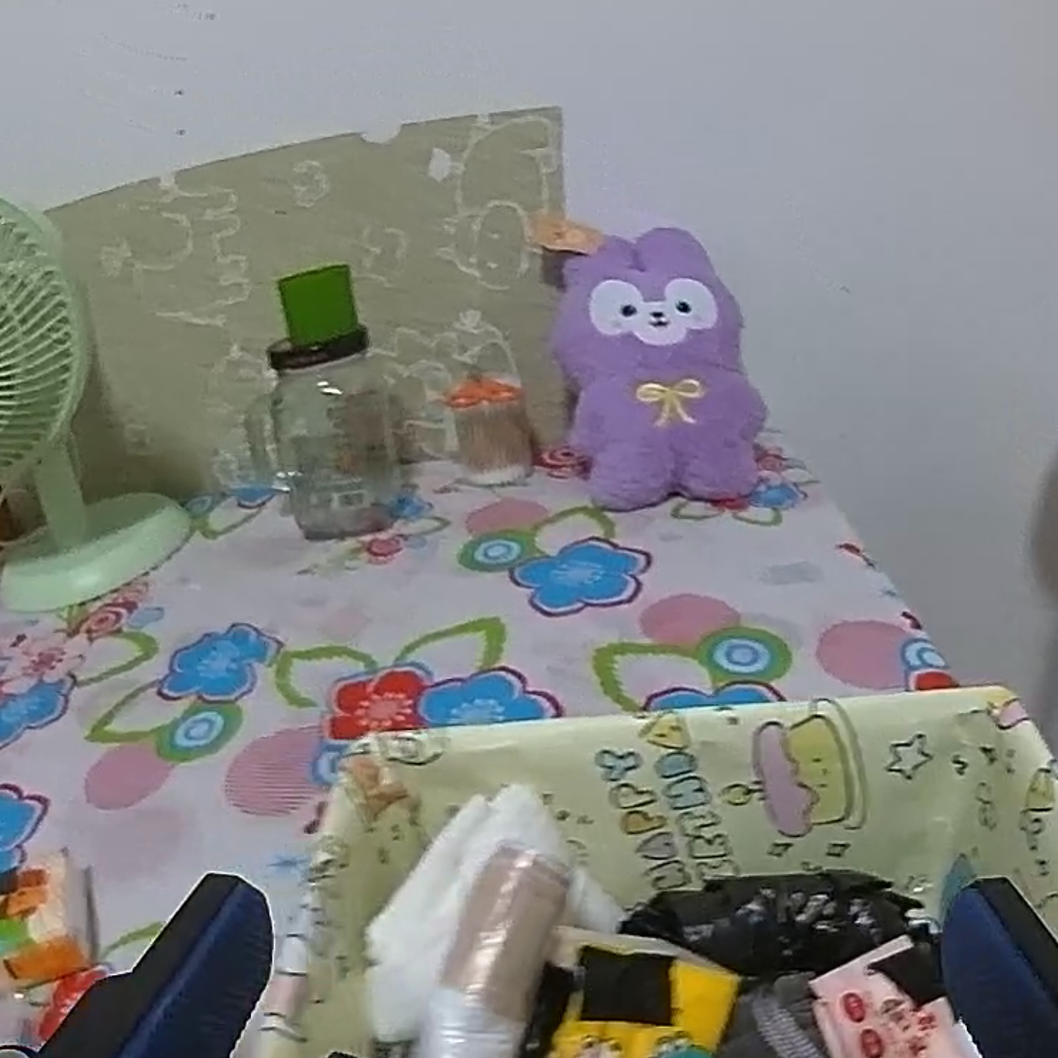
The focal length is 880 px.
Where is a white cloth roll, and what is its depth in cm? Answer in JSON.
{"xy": [468, 923], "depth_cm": 18.0}
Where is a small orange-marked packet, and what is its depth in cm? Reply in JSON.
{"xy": [20, 927], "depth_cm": 27.2}
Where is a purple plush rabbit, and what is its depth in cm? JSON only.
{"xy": [662, 378], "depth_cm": 57.3}
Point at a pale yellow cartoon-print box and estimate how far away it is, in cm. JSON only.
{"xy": [755, 792], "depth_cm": 24.8}
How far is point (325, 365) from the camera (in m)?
0.537
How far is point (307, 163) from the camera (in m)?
0.581
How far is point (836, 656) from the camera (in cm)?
43.1
